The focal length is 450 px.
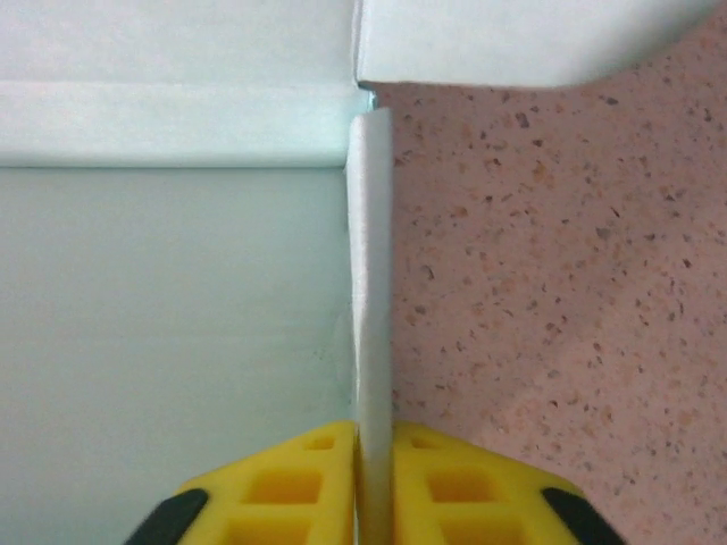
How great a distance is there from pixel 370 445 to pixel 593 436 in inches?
3.21

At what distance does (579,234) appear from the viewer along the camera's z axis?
128 mm

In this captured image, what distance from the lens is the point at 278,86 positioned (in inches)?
4.71

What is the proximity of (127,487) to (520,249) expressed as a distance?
125 mm

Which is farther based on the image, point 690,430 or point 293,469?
point 690,430

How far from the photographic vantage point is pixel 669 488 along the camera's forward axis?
128 mm

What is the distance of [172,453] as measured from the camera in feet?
0.385

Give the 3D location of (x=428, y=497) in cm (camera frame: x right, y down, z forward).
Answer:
(0.9, 3.1, 6.2)

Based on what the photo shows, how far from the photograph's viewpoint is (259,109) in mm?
119

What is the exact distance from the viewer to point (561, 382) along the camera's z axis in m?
0.126

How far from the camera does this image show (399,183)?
0.405 feet

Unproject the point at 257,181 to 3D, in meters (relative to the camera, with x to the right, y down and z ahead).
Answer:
(-0.030, -0.027, 0.123)

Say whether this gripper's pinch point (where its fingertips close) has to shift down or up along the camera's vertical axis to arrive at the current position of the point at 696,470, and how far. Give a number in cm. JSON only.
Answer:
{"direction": "down", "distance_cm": 2.2}

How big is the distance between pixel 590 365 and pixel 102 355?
13.5 cm

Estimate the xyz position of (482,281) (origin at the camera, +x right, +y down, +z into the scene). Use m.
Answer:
(0.033, 0.001, 0.125)

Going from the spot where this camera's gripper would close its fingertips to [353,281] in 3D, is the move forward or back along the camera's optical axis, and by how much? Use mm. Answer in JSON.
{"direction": "forward", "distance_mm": 23}

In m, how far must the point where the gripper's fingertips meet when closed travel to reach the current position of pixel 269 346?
0.042

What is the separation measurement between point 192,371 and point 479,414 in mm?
79

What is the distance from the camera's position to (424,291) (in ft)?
0.404

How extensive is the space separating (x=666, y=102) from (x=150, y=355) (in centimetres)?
16.5

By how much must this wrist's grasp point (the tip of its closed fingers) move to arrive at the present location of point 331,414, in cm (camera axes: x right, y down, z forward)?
(-1.1, 0.3, 2.8)

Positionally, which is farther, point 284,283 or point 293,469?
point 284,283

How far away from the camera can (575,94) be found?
129mm

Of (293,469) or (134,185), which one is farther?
(134,185)

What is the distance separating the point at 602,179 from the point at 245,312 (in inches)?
4.29
